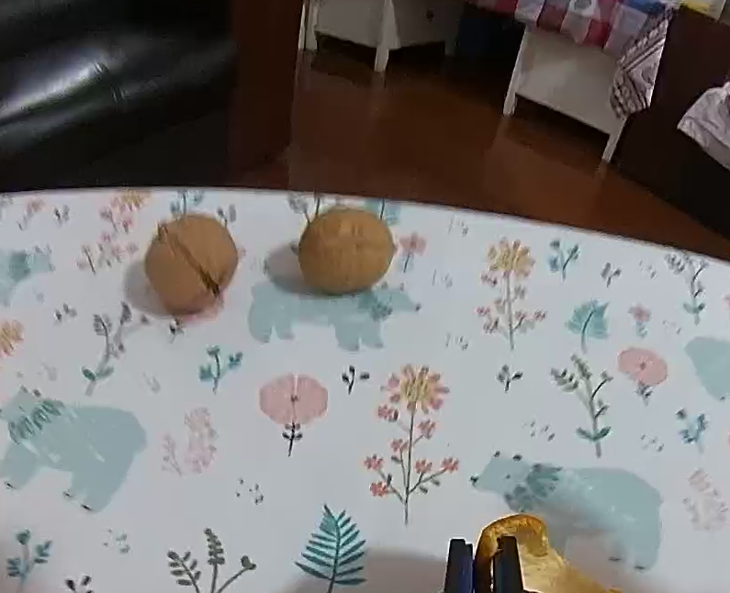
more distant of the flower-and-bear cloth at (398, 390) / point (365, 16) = point (365, 16)
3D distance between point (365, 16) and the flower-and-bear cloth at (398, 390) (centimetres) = 197.0
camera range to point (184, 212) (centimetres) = 25.0
